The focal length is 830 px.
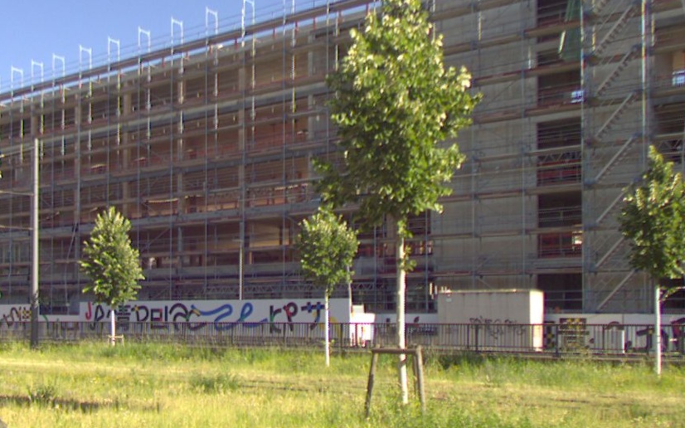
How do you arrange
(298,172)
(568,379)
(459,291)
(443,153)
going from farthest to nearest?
(298,172) → (459,291) → (568,379) → (443,153)

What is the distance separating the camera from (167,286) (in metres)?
57.4

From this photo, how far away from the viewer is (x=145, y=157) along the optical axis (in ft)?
231

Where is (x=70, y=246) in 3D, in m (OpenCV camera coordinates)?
(-23.70, 2.60, 69.54)

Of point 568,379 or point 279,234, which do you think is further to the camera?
point 279,234

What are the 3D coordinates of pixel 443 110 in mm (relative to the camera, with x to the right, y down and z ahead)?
(1126, -1159, 10370)

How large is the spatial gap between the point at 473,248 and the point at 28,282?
35.2m

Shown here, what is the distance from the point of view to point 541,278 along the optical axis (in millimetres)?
50142

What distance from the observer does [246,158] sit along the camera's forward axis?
178ft

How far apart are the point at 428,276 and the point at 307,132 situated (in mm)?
12691

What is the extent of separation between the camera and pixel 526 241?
4669 cm

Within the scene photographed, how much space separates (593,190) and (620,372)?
22.9m

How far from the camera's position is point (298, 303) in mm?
44566

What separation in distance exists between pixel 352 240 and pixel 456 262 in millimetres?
20556

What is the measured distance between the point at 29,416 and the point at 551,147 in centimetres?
4415

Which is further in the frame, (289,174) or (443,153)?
(289,174)

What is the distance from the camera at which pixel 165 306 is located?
4909 cm

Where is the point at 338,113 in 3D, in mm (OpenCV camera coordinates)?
(-99, -1281, 11312)

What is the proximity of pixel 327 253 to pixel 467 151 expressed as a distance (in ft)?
56.1

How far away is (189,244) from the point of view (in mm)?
67913

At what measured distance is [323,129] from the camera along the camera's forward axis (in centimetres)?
5514

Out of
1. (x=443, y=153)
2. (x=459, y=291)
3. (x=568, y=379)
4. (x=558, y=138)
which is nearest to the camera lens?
(x=443, y=153)

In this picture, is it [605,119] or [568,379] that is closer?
[568,379]
